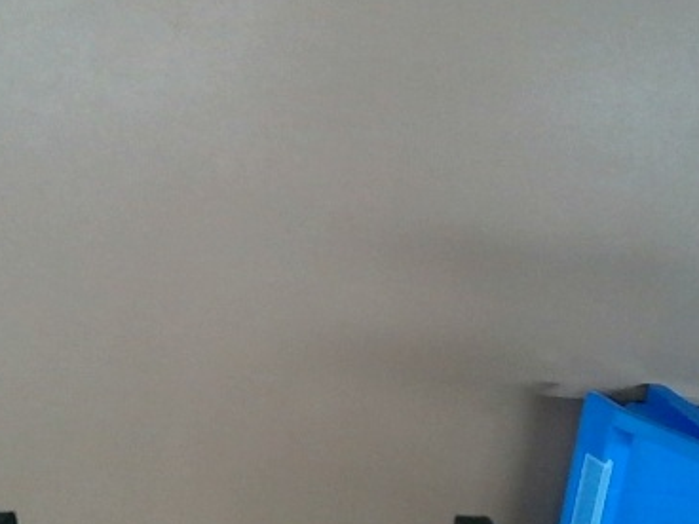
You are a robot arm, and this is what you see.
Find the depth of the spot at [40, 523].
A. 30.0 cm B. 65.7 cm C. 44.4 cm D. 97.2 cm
B
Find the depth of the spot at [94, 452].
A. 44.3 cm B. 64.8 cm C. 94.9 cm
B
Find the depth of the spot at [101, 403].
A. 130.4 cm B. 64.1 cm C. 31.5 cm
B
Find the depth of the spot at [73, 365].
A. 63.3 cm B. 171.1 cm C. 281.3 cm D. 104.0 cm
A
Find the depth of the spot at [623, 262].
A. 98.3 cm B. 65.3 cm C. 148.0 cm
B
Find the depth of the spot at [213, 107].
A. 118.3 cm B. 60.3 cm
B
